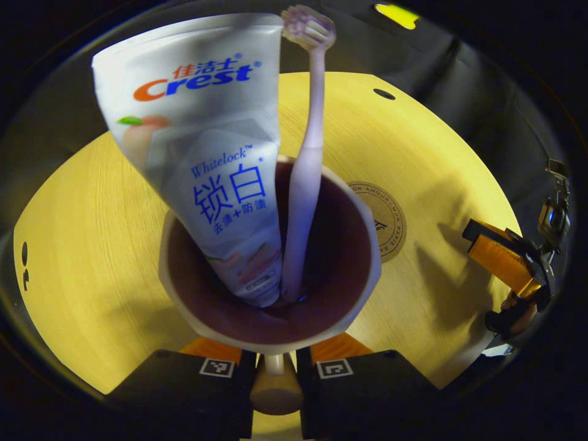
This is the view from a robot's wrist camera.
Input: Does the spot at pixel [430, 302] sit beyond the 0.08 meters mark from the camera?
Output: yes
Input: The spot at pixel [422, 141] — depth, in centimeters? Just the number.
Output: 26.4
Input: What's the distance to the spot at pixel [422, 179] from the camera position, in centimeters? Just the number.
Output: 22.1
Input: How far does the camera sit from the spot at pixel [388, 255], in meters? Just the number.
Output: 0.168
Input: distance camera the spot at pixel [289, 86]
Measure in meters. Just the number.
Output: 0.257
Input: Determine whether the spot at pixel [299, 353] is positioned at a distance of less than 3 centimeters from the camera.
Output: no
